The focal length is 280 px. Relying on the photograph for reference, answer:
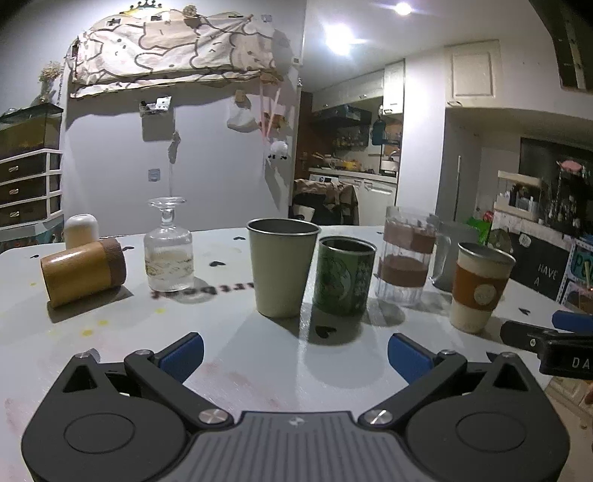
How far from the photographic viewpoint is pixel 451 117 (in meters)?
1.581

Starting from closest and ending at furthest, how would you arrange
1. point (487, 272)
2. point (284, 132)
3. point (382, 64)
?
point (487, 272) < point (284, 132) < point (382, 64)

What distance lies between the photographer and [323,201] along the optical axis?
5.016 ft

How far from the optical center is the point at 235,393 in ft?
0.628

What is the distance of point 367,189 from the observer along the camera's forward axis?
2423mm

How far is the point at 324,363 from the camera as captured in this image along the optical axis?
0.779 feet

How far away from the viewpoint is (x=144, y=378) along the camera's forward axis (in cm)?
6.9

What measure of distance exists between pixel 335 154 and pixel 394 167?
1574 mm

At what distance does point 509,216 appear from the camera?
51.44 inches

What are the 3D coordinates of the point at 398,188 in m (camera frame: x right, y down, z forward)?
(0.797, -0.428, 2.073)

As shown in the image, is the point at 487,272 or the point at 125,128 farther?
the point at 125,128

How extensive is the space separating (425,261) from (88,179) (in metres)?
1.281

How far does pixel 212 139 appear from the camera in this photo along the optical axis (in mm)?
1153

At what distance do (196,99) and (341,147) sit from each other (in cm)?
269.3

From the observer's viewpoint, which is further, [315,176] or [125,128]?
[315,176]

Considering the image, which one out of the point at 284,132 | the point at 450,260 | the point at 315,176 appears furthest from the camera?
the point at 315,176

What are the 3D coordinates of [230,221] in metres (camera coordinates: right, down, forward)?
(-0.308, -0.095, 1.290)

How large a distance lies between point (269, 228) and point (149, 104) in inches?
40.88

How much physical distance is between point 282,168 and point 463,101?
1.254 metres

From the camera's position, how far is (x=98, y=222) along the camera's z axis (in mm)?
1024

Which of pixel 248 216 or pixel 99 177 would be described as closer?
pixel 99 177

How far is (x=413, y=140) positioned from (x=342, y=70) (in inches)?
45.59

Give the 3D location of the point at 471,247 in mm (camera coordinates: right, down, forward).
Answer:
(232, 3, 318)
